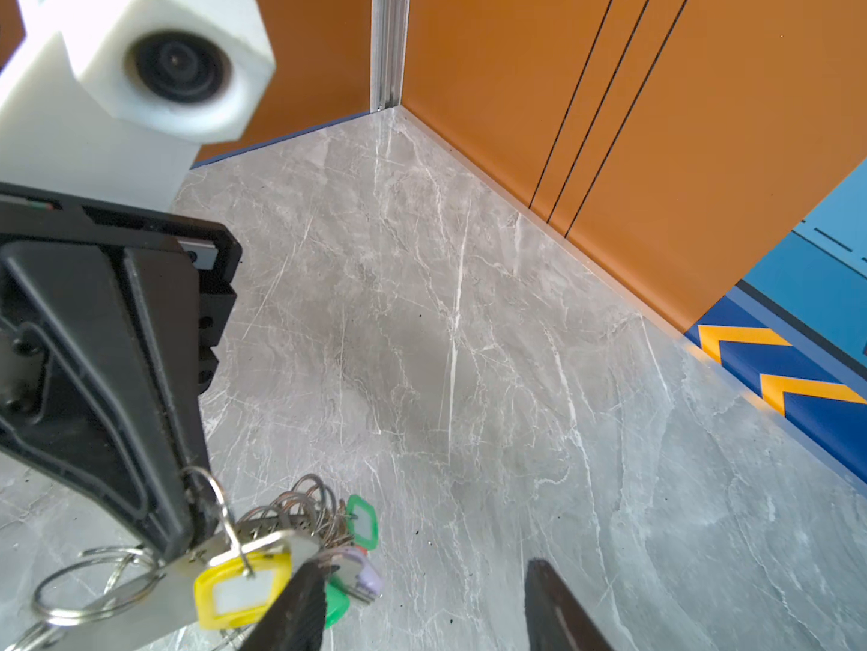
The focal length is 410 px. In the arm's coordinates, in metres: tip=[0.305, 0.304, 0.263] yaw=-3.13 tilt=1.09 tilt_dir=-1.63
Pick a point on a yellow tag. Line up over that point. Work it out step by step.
Yellow tag: at (242, 593)
Spot straight below the gripper: (377, 635)
Error right in the image ≈ -0.041 m
Error up in the image ≈ -0.002 m
Image right, in the arm's axes = (cos(yaw), sin(yaw)) = (cos(-3.13), sin(-3.13)) = (-1.000, -0.012)
Image up, in the arm's axes = (-sin(yaw), cos(yaw)) = (0.012, -1.000)
Move = error right * image right + error up * image up = -0.041 * (-1.000, -0.012) + (-0.002) * (0.012, -1.000) = (0.041, 0.002) m
New position = tip + move = (0.305, 0.304) + (0.041, 0.002) = (0.346, 0.306) m
Distance to move = sqrt(0.041^2 + 0.002^2) = 0.041 m
Lined up before the move (within 0.02 m)? 0.041 >= 0.02, so no
